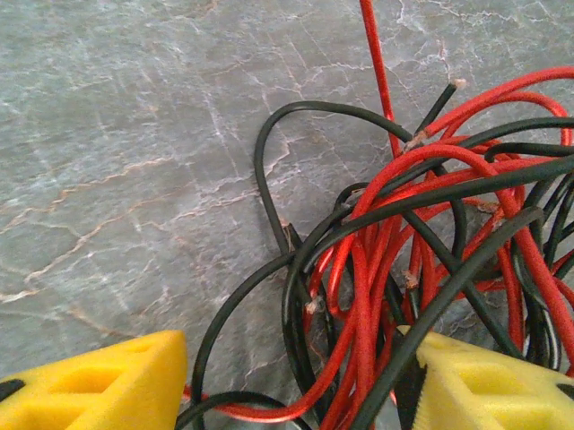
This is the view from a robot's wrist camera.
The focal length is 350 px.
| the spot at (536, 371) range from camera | 7 cm. |
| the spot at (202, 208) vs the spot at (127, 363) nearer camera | The spot at (127, 363). |
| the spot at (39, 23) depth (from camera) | 12 cm. |
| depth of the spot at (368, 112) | 13 cm. |
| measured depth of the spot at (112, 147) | 12 cm. |
